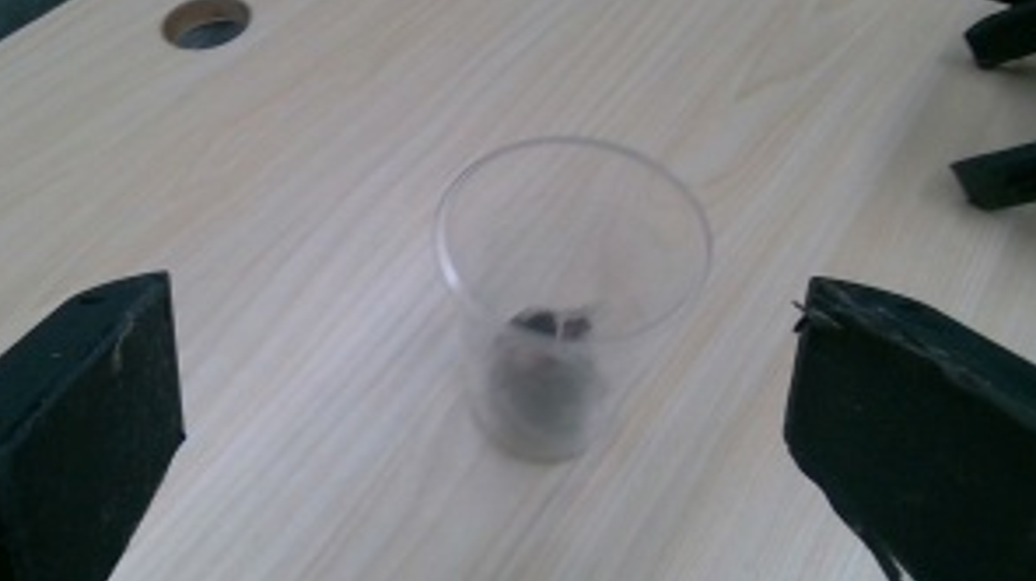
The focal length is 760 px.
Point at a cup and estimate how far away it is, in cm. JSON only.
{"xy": [572, 232], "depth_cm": 24.1}
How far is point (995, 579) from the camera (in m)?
0.066
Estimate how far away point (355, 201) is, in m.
0.335
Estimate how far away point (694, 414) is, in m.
0.268
